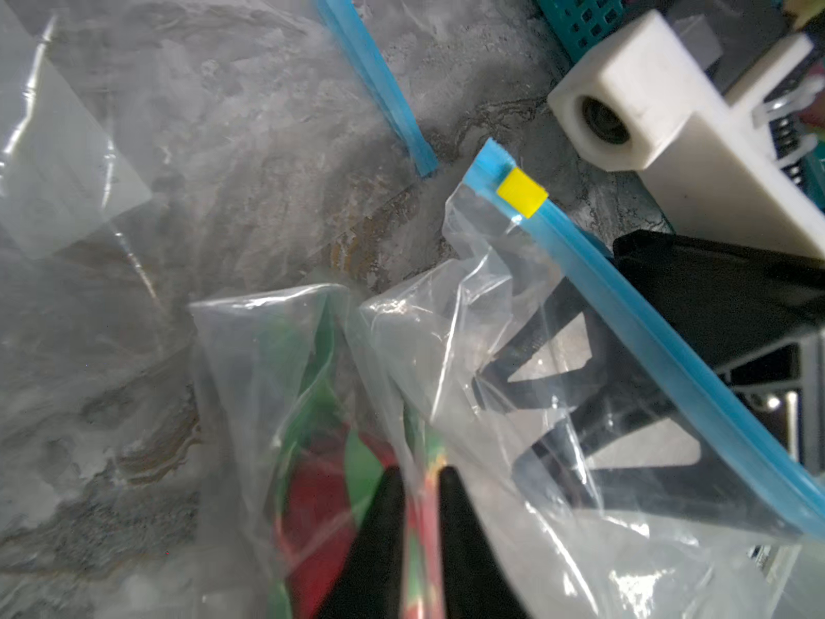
### How far is the blue zip strip located at [407, 125] from the end of the gripper fingers?
It measures 18.1 centimetres.

